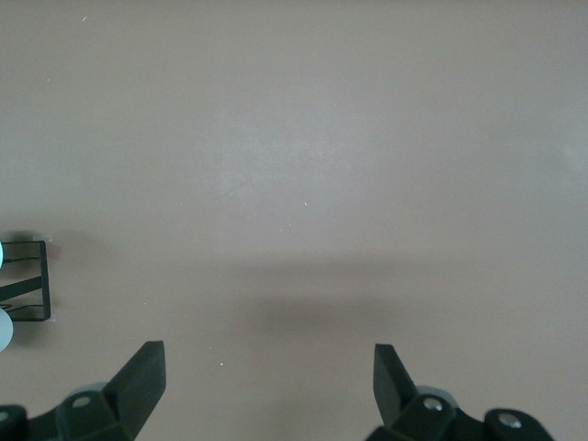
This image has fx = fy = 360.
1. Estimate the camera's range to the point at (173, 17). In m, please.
0.55 meters.
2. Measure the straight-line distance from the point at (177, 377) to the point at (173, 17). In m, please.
0.58 meters.
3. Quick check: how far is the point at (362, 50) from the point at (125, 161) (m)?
0.41 meters.
